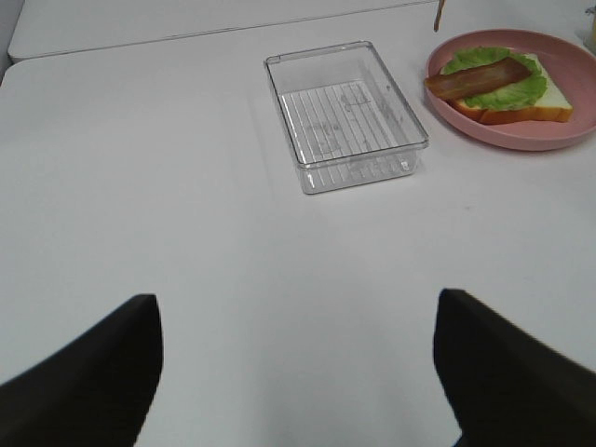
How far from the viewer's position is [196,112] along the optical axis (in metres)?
0.563

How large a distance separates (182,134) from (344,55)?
0.714ft

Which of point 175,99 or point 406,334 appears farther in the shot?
point 175,99

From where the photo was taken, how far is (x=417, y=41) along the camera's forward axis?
0.649m

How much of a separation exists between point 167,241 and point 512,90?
41.2 centimetres

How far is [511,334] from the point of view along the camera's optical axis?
0.093 m

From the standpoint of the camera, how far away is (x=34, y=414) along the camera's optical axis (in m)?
0.067

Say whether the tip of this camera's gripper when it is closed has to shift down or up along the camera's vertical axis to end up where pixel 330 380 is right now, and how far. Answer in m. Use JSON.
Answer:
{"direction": "down", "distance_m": 0.103}

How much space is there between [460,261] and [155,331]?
0.352 meters

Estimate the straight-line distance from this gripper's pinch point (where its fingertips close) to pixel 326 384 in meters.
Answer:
0.251

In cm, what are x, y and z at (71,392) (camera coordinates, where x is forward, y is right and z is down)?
(7.5, -3.7, 3.1)

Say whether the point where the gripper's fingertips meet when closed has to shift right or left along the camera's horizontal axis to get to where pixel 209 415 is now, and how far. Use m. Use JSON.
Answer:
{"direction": "left", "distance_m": 0.063}

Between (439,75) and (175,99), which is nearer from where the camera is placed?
(439,75)

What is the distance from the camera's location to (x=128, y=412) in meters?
0.100

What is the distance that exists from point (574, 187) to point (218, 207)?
360 millimetres

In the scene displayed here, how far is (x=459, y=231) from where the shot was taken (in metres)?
0.437

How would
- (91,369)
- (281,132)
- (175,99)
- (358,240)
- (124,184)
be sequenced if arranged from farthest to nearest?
(175,99) → (281,132) → (124,184) → (358,240) → (91,369)

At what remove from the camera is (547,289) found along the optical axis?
395 millimetres

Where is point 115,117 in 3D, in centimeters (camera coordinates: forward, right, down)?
(56.1, -22.0, -10.3)

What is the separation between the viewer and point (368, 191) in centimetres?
47.3

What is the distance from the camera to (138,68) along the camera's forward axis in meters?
0.627

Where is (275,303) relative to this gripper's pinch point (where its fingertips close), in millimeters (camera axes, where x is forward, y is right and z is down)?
(272, -18, 54)

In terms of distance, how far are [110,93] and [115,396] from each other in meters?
0.567

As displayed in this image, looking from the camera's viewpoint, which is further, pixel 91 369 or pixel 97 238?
pixel 97 238

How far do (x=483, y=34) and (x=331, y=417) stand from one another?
1.671ft

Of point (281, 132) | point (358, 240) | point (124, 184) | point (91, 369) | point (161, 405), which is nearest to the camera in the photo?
point (91, 369)

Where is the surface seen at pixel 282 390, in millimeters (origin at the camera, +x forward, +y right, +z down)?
(346, -10, 140)
